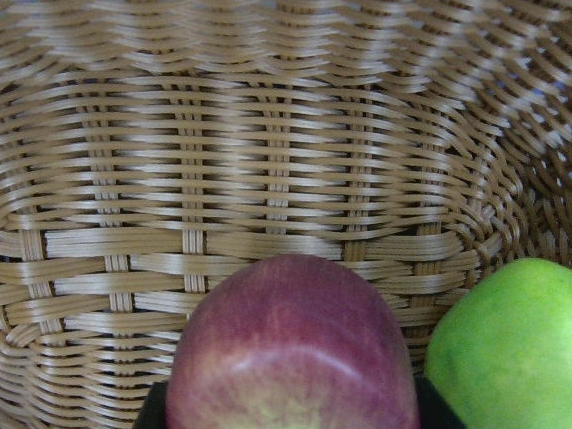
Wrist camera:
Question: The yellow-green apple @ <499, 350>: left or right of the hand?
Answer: right

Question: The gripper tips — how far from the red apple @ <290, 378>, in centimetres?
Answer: 4.6

